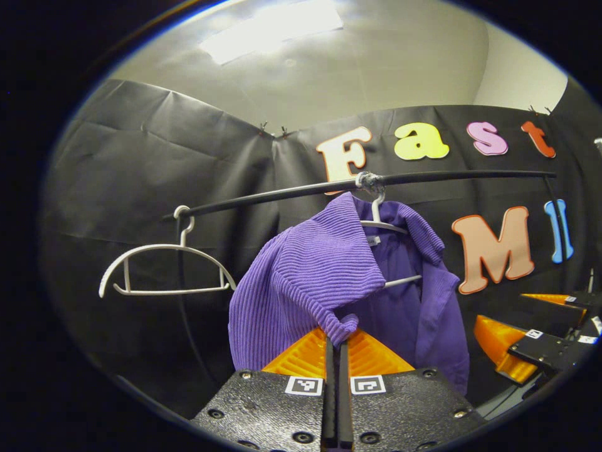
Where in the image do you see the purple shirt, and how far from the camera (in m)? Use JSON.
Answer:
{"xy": [312, 276], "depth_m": 0.143}

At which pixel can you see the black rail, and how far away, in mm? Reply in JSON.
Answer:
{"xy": [438, 177], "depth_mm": 254}

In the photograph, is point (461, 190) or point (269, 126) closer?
point (461, 190)

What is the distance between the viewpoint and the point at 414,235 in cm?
23.0

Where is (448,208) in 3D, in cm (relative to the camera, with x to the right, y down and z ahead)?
(49.3, -7.0, 54.3)

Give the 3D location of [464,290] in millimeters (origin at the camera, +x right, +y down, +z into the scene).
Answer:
(517, 244, 455)

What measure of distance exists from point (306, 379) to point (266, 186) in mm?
877

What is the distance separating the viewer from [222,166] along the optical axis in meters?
0.708

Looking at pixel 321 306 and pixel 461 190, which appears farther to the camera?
pixel 461 190

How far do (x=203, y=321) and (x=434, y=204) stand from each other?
87.8 centimetres

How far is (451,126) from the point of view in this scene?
0.585 meters

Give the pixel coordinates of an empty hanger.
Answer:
[165,270]

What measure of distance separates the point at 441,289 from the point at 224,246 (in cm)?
62.5

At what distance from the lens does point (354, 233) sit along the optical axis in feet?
0.572

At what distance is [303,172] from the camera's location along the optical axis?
0.866m

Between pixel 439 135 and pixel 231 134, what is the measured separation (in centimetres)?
89.0

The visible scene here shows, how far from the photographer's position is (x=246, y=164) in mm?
809

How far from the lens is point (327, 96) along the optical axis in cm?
150.5

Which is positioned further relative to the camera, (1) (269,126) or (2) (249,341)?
(1) (269,126)

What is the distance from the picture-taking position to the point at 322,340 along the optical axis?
0.110 meters
